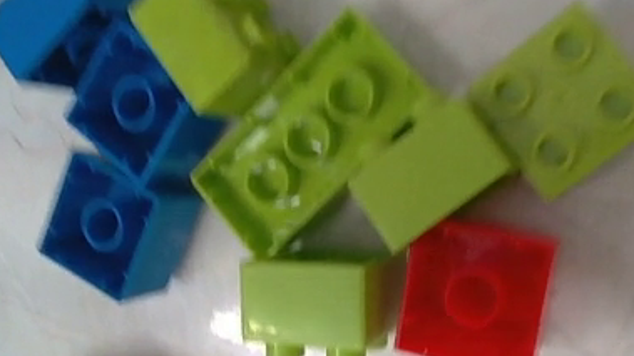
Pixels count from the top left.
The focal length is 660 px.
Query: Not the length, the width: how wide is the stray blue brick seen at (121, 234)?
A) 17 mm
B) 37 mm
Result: B) 37 mm
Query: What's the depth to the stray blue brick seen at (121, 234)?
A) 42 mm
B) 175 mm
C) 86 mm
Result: B) 175 mm
